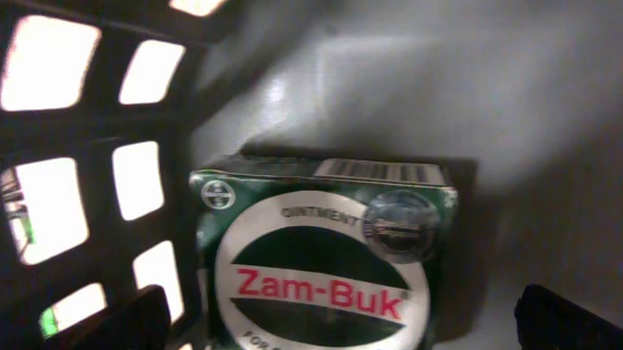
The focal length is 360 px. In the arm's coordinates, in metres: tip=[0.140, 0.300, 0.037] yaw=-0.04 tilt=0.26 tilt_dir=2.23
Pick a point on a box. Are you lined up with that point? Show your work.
Box: at (325, 234)
Where the gripper would land: (335, 306)
Gap right in the image ≈ -0.003 m
Gap up in the image ≈ 0.020 m
Image right, in the arm's axes = (cos(yaw), sin(yaw)) = (cos(-0.04), sin(-0.04)) = (0.999, -0.040)
Image up, in the arm's axes = (-sin(yaw), cos(yaw)) = (0.040, 0.999)
Move = gap right · image right + gap up · image up = -0.003 · (0.999, -0.040) + 0.020 · (0.040, 0.999) = (-0.002, 0.020) m
Goal = tip + move = (0.140, 0.300) + (-0.002, 0.020) = (0.138, 0.320) m
Length of the move = √((-0.002)² + 0.020²) = 0.02010 m
Lined up (within 0.02 m)? 0.02010 ≥ 0.02, so no
